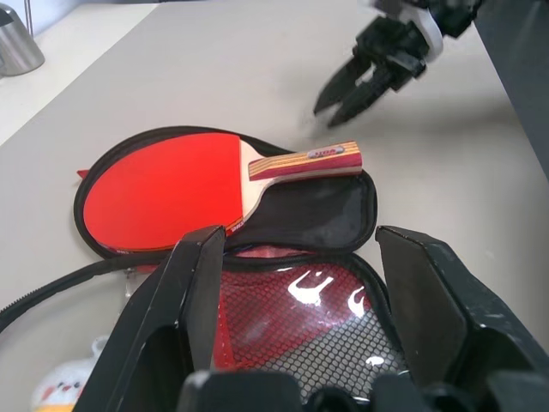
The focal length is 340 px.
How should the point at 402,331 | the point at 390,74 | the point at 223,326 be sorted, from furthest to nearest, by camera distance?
the point at 390,74
the point at 223,326
the point at 402,331

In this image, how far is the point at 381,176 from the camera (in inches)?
11.89

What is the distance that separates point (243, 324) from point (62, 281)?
137 millimetres

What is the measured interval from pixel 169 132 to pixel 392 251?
31.1 centimetres

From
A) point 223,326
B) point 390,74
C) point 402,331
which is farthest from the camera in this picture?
point 390,74

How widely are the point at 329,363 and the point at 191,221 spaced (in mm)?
144

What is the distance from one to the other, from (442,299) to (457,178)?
260 mm

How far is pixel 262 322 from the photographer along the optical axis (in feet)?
0.716

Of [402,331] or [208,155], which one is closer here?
[402,331]

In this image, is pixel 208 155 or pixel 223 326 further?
pixel 208 155

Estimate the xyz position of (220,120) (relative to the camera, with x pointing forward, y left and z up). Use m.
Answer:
(0.381, 0.059, 0.099)

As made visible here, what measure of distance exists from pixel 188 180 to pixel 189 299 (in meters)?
0.247

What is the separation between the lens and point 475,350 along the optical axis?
0.202ft

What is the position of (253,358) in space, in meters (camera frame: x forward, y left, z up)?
(0.203, 0.011, -0.091)

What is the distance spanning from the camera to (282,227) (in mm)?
258

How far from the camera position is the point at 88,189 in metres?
0.310

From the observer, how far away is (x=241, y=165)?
308 millimetres

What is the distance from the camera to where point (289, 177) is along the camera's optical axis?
11.48 inches

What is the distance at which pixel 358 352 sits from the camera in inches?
8.07

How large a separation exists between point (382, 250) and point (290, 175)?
0.626ft

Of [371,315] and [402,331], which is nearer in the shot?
[402,331]

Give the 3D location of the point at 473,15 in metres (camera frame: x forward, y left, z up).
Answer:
(0.268, -0.163, 0.156)

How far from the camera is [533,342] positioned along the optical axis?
0.059 metres
